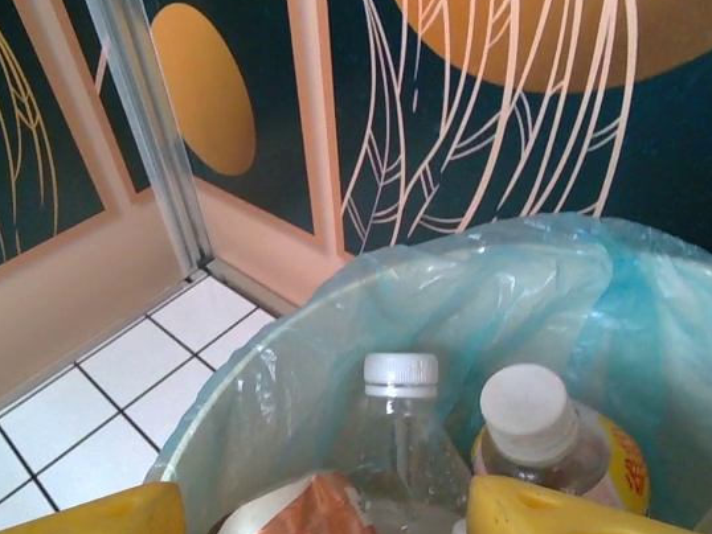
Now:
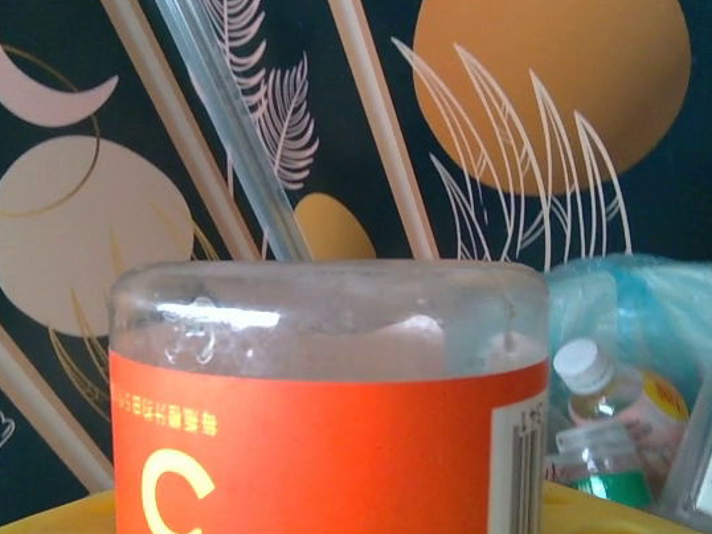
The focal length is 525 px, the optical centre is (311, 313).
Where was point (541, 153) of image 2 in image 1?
[532, 14]
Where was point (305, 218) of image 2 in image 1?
[165, 44]
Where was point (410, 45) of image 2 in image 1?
out of view
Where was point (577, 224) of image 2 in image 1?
[544, 144]
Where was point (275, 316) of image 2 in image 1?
out of view
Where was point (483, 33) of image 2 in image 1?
out of view
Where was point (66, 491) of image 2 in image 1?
out of view
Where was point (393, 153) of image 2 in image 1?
out of view
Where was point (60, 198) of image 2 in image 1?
out of view
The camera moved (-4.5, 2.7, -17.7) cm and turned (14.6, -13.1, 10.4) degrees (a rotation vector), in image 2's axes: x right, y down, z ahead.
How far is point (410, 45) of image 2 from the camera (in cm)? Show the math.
In image 1: out of view, so can't triangulate
Depth by eye: about 49.0 cm
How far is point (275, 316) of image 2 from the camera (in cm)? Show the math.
In image 1: out of view, so can't triangulate
Depth by eye: about 5.8 cm
